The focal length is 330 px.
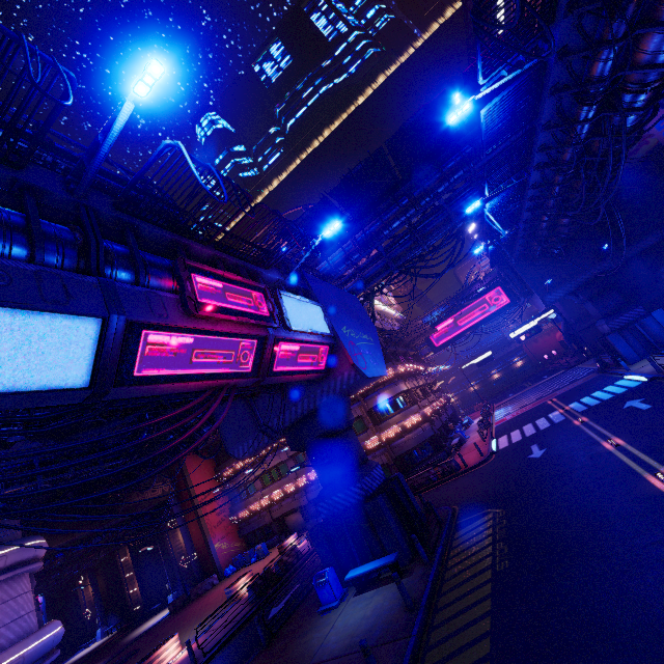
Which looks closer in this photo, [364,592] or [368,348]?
[364,592]

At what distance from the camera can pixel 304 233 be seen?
12.3 meters

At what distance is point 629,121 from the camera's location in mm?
12727

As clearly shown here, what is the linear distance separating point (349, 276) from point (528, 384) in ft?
138

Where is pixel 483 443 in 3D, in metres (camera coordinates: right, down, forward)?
(12.70, 9.32, 27.75)

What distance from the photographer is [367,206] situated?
2416 centimetres

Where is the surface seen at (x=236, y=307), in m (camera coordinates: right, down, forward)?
(-2.76, -0.70, 9.54)

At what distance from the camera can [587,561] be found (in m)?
8.59

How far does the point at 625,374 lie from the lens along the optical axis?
80.3 ft

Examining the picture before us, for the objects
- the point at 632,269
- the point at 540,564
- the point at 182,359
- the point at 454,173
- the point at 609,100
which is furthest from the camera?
the point at 632,269

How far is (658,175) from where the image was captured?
1077 inches

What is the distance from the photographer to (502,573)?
10.0 m

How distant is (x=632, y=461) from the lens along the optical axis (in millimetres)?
12281

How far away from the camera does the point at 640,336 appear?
1029 inches

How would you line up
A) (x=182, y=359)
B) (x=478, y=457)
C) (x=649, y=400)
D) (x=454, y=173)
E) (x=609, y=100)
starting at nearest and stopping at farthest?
(x=182, y=359), (x=609, y=100), (x=649, y=400), (x=454, y=173), (x=478, y=457)

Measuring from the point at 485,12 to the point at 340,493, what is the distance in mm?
17211

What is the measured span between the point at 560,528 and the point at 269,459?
29.6m

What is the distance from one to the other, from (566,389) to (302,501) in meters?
28.0

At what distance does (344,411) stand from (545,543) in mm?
9721

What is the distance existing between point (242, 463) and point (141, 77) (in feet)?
118

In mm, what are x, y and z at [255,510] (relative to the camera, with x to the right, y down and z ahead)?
(-8132, 19086, 35406)

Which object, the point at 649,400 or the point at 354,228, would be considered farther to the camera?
the point at 354,228

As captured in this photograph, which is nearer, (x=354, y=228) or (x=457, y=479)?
(x=457, y=479)
